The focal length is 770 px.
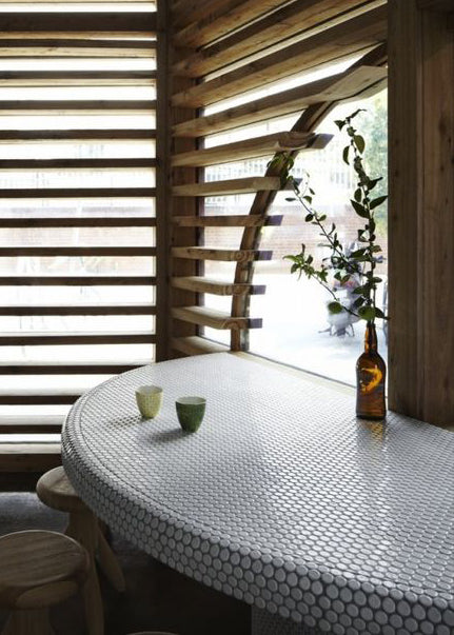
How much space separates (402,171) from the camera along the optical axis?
2.38m

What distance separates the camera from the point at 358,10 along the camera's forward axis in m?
2.88

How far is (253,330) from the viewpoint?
3.93 m

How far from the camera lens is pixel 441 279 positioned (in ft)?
7.86

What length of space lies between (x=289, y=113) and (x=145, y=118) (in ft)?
4.53

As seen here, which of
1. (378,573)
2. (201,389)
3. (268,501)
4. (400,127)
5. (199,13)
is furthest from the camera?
(199,13)

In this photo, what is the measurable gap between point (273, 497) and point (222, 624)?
4.98 feet

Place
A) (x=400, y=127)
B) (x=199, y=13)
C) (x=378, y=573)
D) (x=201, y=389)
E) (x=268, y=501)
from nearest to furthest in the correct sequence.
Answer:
(x=378, y=573)
(x=268, y=501)
(x=400, y=127)
(x=201, y=389)
(x=199, y=13)

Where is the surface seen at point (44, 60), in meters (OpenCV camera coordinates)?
(-1.07, -1.51, 4.49)

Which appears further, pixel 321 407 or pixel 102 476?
pixel 321 407

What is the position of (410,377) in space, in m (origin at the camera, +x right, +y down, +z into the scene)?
(0.58, 0.19, 2.43)

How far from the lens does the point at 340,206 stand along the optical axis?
3.10 meters

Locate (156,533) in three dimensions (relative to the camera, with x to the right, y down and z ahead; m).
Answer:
(-0.14, 0.44, 1.57)

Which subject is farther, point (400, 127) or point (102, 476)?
point (400, 127)

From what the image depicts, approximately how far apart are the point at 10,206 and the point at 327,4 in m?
2.39

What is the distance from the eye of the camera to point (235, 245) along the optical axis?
400cm

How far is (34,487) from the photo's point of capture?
14.9 ft

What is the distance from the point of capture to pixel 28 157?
15.0 feet

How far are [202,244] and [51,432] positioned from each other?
1424 mm

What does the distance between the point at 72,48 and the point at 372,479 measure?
3.44 metres

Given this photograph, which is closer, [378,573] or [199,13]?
[378,573]

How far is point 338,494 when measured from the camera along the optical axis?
1.68 m

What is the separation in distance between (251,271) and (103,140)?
52.4 inches
